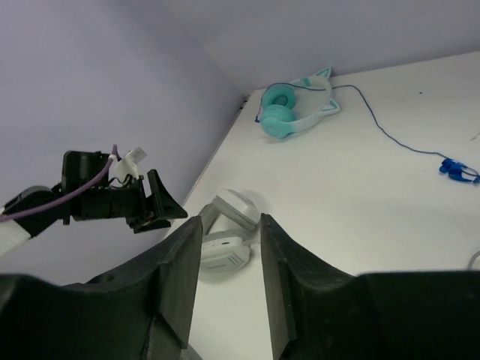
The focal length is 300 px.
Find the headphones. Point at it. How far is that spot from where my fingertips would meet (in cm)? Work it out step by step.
Where the fingertips would meet: at (231, 220), depth ≈ 14.9 cm
Headphones: at (226, 253), depth ≈ 54.8 cm
Forward = object depth − fingertip depth = 54.8 − 14.9 = 39.9 cm
Right of the fingertips ≈ -2.3 cm
Down from the fingertips ≈ 11.1 cm
Total distance = √(forward² + right² + down²) = √(39.9² + (-2.3)² + 11.1²) = 41.5 cm
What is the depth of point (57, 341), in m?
0.04
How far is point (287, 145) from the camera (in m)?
0.71
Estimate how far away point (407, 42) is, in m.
0.57
